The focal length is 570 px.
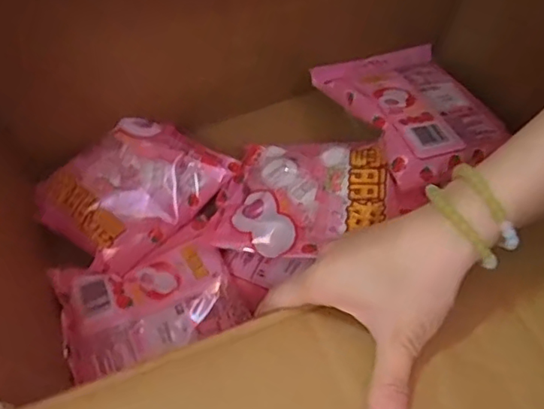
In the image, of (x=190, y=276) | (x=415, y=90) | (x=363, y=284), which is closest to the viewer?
(x=363, y=284)

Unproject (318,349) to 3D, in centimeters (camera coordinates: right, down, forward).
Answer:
(2.6, 8.2, 32.4)

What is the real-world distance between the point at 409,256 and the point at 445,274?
2.0 cm

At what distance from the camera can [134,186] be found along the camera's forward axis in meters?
0.559

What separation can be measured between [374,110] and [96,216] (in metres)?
0.283

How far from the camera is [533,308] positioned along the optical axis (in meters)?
0.328

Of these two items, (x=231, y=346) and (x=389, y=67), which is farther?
(x=389, y=67)

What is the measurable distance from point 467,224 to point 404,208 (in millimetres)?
233

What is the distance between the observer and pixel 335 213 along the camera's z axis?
533 millimetres

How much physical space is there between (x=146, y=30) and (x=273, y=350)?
33.8 cm

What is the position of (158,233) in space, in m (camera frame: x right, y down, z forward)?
(-0.109, 0.028, 0.547)

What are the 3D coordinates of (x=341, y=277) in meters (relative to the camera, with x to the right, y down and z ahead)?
(0.039, 0.041, 0.318)

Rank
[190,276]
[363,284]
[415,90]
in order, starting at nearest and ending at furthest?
[363,284], [190,276], [415,90]

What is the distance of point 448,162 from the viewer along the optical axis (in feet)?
1.744

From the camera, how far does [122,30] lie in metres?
0.517

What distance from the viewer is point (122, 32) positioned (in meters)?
0.521

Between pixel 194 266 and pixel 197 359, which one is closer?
pixel 197 359

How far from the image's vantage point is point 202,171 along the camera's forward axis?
1.892 ft

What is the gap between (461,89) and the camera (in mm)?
593

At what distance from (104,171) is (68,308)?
13.6 centimetres

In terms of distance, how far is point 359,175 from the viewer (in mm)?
545

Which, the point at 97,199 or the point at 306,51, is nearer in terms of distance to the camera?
the point at 97,199

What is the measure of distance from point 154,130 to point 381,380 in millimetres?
375
